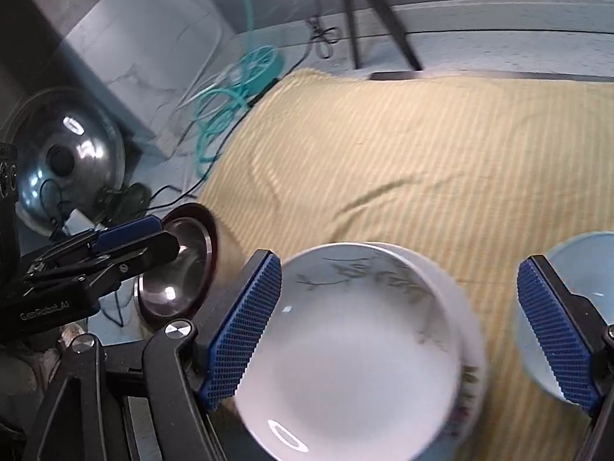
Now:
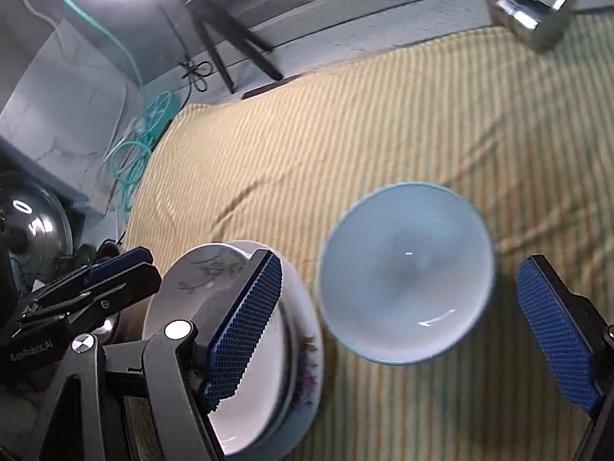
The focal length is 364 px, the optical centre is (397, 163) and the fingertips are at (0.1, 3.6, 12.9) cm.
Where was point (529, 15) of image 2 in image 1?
out of view
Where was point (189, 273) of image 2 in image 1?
[316, 268]
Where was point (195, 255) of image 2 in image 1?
[334, 251]
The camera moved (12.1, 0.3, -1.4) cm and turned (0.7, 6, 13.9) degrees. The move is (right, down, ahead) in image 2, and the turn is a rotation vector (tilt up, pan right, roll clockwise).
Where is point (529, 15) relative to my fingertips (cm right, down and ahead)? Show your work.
Same point in image 1: out of view, so can't triangulate
Estimated depth ≈ 28.3 cm
Right of the camera ≈ 11.4 cm
Down from the camera ≈ -12.9 cm
From the fingertips = (right, down, depth) - fingertips = (11.4, -12.9, 28.3) - (0.1, 3.6, 12.9) = (11.3, -16.5, 15.4) cm
Between the fingers? no
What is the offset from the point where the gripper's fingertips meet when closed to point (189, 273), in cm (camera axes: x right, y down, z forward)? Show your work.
Same point in image 1: (316, 268)
Lens distortion: too large to triangulate
Estimated depth ≈ 28.2 cm
Right of the camera ≈ -19.1 cm
Down from the camera ≈ 10.0 cm
From the fingertips = (right, down, depth) - fingertips = (-19.1, 10.0, 28.2) - (0.1, 3.6, 12.9) = (-19.2, 6.4, 15.3) cm
Between the fingers? no
